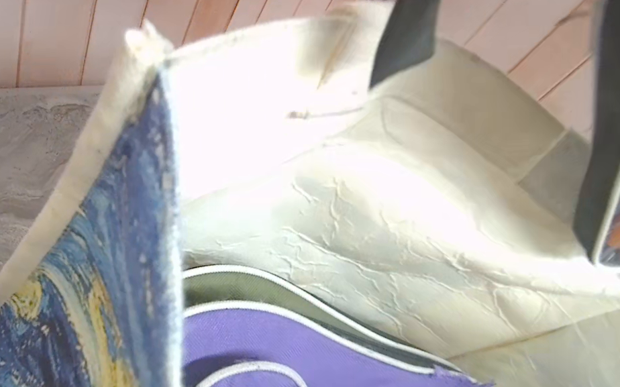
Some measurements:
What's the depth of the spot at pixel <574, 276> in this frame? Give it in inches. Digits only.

9.3

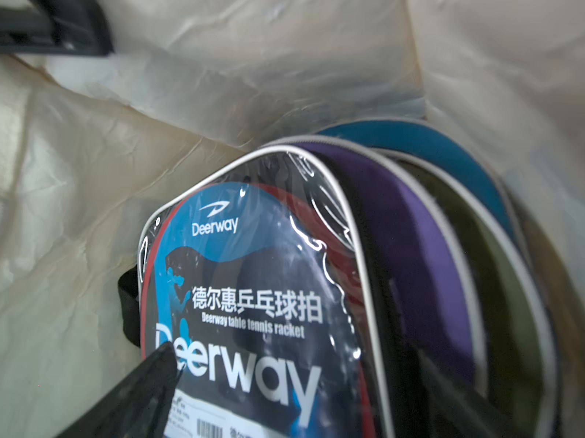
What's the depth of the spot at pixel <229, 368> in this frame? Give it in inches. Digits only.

4.5

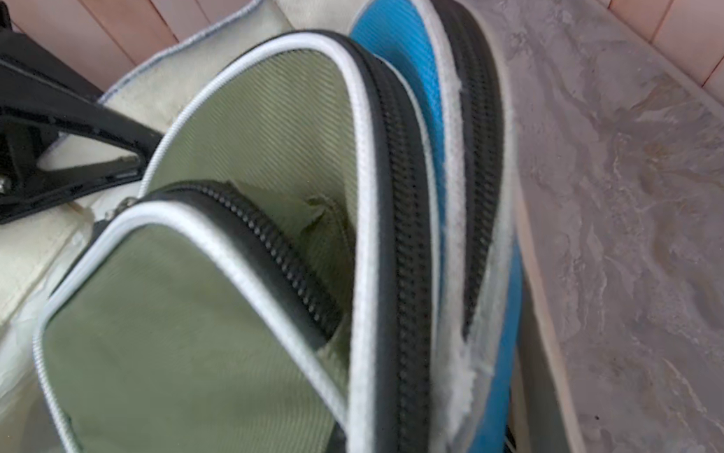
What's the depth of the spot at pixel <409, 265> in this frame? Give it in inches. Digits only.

2.9

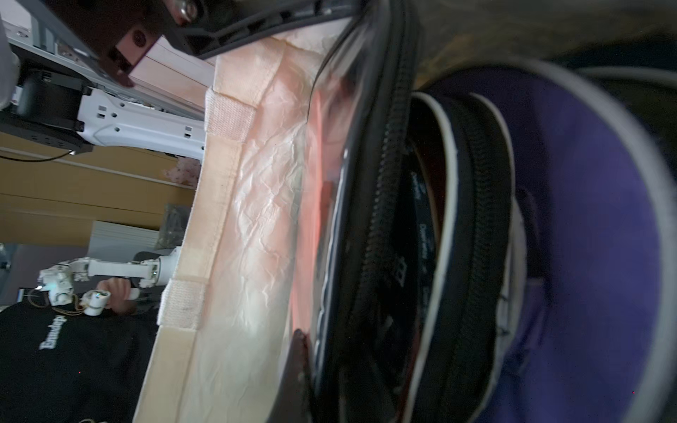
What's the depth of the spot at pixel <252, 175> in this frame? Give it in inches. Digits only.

7.9

